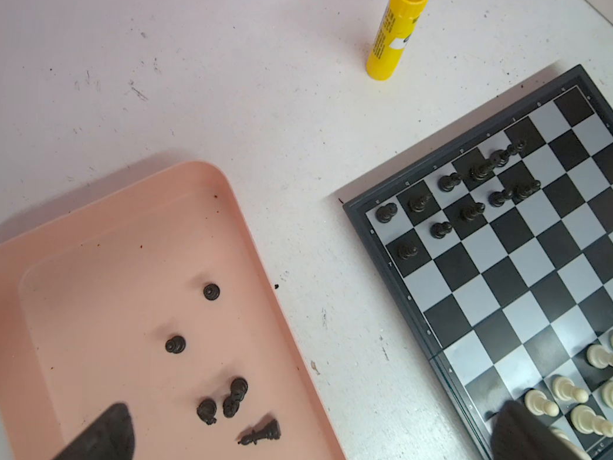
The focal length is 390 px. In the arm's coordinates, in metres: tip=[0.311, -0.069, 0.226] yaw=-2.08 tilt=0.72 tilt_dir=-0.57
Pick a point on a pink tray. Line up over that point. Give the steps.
Pink tray: at (86, 291)
Going straight down, the gripper lands at: (292, 353)
Error right in the picture ~ -0.158 m
Error up in the picture ~ 0.043 m
Picture right, in the arm's axes = (cos(yaw), sin(yaw)) = (cos(-2.08), sin(-2.08)) = (-0.487, -0.873)
Picture up, in the arm's axes = (-sin(yaw), cos(yaw)) = (0.873, -0.487)
Move = error right * picture right + error up * picture up = -0.158 * (-0.487, -0.873) + 0.043 * (0.873, -0.487) = (0.114, 0.117) m
Target = tip + move = (0.311, -0.069) + (0.114, 0.117) = (0.425, 0.048) m
Distance to move = sqrt(0.114**2 + 0.117**2) = 0.163 m
Already lined up (within 0.02 m)? 0.163 >= 0.02, so no
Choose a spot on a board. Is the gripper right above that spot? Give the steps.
Board: at (539, 276)
Going straight down, the gripper lands at: (292, 353)
Error right in the picture ~ 0.193 m
Error up in the picture ~ 0.052 m
Picture right, in the arm's axes = (cos(yaw), sin(yaw)) = (cos(-2.08), sin(-2.08)) = (-0.487, -0.873)
Picture up, in the arm's axes = (-sin(yaw), cos(yaw)) = (0.873, -0.487)
Move = error right * picture right + error up * picture up = 0.193 * (-0.487, -0.873) + 0.052 * (0.873, -0.487) = (-0.049, -0.194) m
Target = tip + move = (0.311, -0.069) + (-0.049, -0.194) = (0.262, -0.263) m
Distance to move = sqrt((-0.049)**2 + (-0.194)**2) = 0.200 m
Lined up (within 0.02 m)? 0.200 >= 0.02, so no
